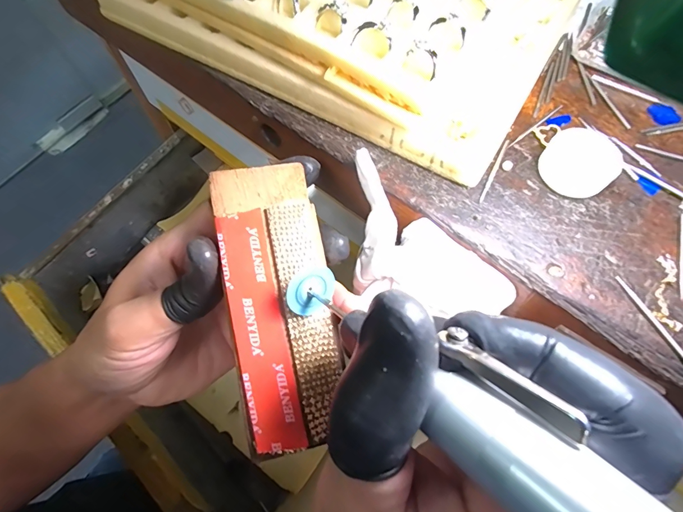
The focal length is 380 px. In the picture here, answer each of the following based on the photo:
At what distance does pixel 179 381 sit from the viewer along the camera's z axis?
21.5 centimetres

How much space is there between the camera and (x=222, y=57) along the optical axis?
0.695ft

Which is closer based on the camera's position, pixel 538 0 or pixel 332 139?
pixel 332 139

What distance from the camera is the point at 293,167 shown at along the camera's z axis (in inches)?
7.40

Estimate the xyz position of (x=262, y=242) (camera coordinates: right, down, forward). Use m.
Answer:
(-0.035, -0.006, 0.165)

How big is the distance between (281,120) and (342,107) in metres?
0.038

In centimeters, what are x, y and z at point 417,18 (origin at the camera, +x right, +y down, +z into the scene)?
(3.6, -11.4, 18.1)

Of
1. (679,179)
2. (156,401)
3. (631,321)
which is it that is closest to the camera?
(631,321)

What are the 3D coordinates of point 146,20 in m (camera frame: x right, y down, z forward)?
(-0.118, -0.143, 0.228)

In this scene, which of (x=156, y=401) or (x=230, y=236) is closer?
(x=230, y=236)

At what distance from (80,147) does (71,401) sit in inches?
56.65

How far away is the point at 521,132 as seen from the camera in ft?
0.646

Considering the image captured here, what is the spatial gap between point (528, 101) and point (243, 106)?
161 millimetres

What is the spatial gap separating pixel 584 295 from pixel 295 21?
0.605ft

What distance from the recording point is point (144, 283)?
0.636 ft

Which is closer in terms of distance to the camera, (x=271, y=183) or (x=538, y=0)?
(x=271, y=183)

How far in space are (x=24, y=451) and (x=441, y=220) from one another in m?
0.306

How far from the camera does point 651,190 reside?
0.595 feet

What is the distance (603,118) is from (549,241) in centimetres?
8.6

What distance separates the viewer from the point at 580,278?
164 mm

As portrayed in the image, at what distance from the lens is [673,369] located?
149 millimetres

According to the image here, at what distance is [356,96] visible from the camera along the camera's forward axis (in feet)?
0.592

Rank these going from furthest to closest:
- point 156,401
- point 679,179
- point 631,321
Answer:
point 156,401 > point 679,179 > point 631,321
